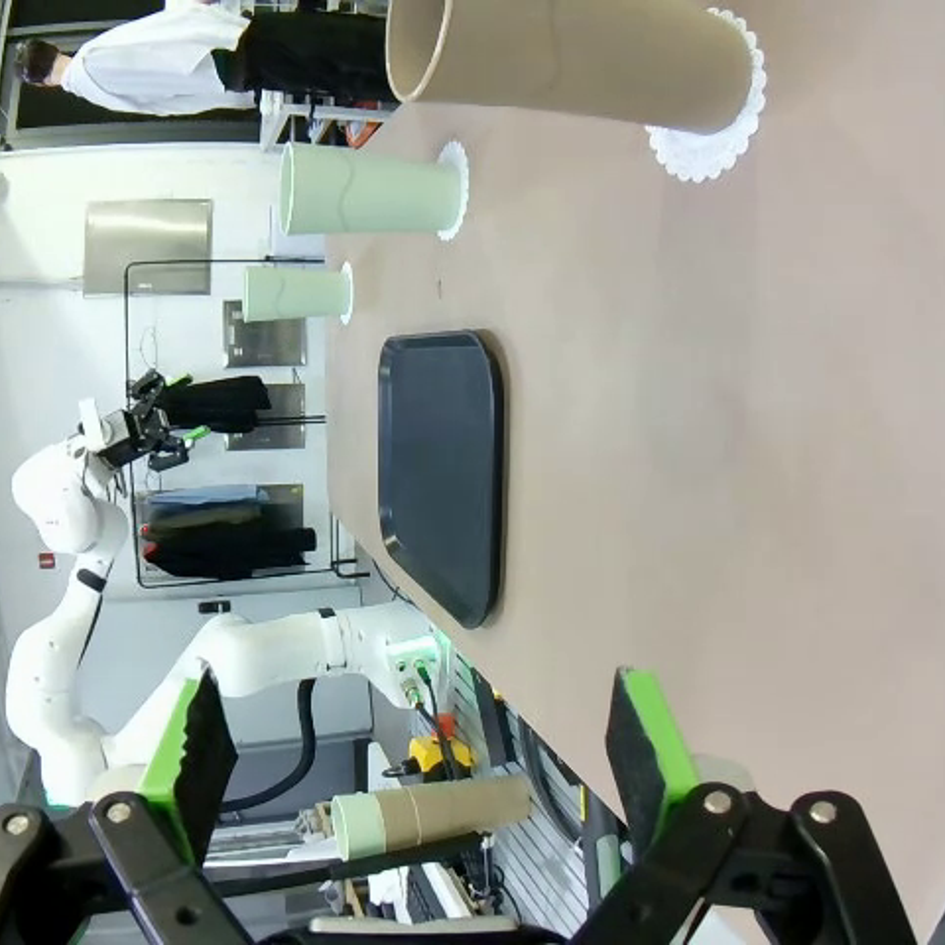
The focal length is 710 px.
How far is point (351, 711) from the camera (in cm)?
542.3
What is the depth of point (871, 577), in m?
0.24
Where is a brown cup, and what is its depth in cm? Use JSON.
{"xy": [577, 60], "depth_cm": 24.4}
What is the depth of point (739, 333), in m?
0.31
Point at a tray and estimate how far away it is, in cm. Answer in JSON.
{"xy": [443, 475], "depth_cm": 70.3}
